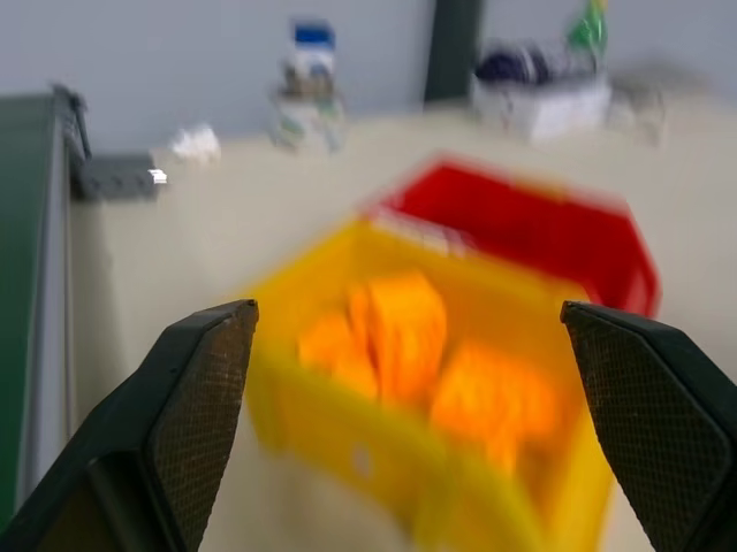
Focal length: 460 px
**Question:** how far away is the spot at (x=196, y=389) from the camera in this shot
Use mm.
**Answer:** 68 millimeters

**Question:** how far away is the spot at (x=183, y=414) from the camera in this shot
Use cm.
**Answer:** 6.4 centimeters

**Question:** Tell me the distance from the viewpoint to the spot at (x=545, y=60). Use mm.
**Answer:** 607 millimeters

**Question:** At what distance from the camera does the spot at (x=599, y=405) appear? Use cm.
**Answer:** 8.8 centimeters

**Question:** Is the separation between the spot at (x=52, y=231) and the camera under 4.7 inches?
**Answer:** No

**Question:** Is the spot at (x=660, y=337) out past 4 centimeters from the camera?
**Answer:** Yes

